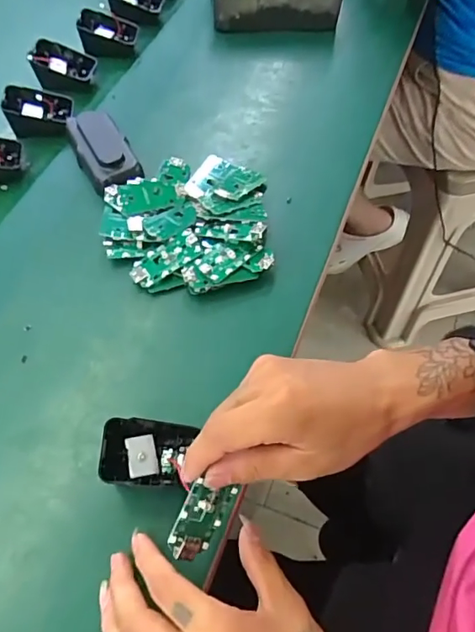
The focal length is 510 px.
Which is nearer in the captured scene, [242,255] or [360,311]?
[242,255]

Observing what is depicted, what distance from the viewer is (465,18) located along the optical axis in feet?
2.252

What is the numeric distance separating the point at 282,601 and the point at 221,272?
0.819 feet

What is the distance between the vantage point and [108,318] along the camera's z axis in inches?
16.82

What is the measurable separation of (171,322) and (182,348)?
26 millimetres

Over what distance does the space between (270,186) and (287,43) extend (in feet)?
0.880

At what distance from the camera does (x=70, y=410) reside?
1.259ft

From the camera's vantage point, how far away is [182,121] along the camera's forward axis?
0.553m

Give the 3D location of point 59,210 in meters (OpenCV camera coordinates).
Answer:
(-0.172, -0.102, 0.492)

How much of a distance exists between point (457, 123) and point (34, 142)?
62.6 centimetres

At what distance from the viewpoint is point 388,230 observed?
117.3 centimetres

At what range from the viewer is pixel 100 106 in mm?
575

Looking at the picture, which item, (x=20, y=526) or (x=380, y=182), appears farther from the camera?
(x=380, y=182)

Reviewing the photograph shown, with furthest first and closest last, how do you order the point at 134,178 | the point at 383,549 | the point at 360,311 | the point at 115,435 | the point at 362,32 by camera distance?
the point at 360,311 → the point at 362,32 → the point at 383,549 → the point at 134,178 → the point at 115,435

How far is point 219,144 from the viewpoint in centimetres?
54.5

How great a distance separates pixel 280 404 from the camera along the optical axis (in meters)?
0.268

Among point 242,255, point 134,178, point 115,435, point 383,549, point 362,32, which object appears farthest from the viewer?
point 362,32

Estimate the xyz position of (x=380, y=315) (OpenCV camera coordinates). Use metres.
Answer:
(0.341, -0.001, 1.212)

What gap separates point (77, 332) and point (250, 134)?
0.951 feet

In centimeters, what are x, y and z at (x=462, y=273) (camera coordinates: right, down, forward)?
(59.8, -11.3, 134.7)

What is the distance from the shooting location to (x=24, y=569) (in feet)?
1.091

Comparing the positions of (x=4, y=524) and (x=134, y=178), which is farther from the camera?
(x=134, y=178)

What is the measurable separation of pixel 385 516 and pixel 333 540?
0.068m
